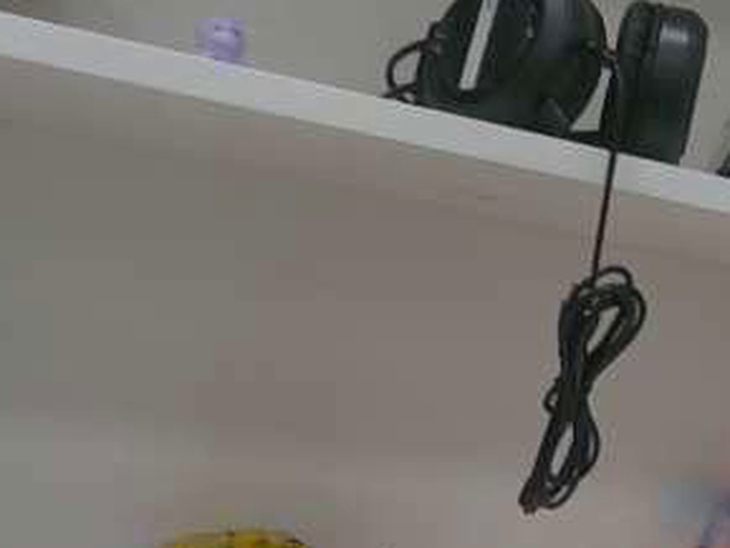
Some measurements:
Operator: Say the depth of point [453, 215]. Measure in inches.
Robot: Somewhere near 28.9 inches.
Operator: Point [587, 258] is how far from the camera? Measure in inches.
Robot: Approximately 30.1 inches.
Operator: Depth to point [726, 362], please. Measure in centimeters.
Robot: 79.5 centimeters.
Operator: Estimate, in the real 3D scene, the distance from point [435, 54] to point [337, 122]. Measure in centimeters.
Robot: Around 12.3 centimeters, point to point.
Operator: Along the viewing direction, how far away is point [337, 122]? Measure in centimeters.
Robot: Looks like 47.1 centimeters.
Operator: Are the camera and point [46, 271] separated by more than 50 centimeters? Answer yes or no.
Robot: yes
